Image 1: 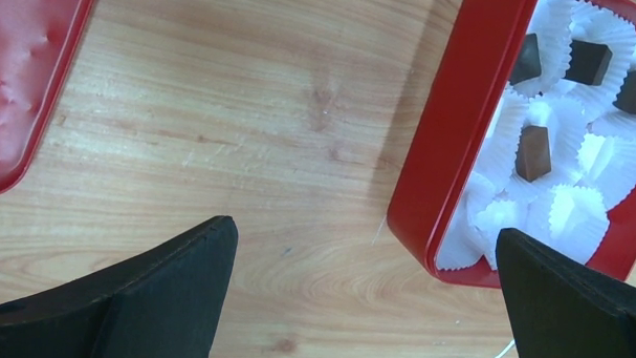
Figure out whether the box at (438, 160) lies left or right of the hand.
Right
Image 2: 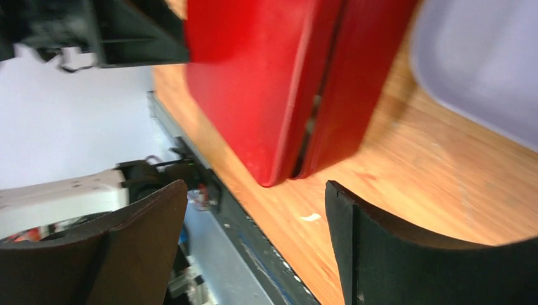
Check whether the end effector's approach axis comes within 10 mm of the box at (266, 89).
No
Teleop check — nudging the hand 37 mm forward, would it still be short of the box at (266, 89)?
Yes
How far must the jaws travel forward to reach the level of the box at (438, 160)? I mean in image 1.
About 94 mm
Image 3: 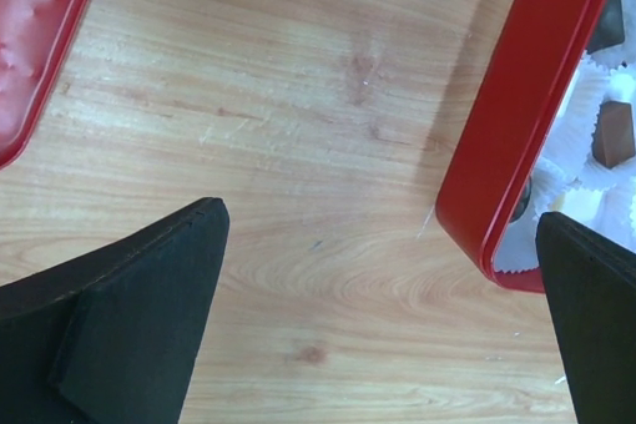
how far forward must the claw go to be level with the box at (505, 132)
About 93 mm
